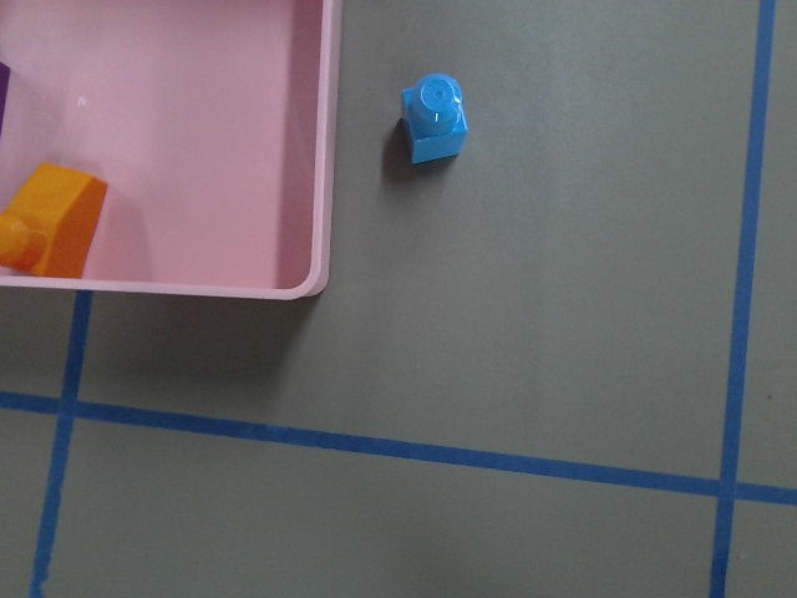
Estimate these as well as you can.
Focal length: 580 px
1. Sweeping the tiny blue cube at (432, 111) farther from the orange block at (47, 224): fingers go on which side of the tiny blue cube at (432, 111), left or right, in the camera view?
Left
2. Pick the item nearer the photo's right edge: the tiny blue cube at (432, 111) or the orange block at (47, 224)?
The tiny blue cube
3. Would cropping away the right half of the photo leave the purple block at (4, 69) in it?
Yes
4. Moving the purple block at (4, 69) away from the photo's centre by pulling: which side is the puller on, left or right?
Left
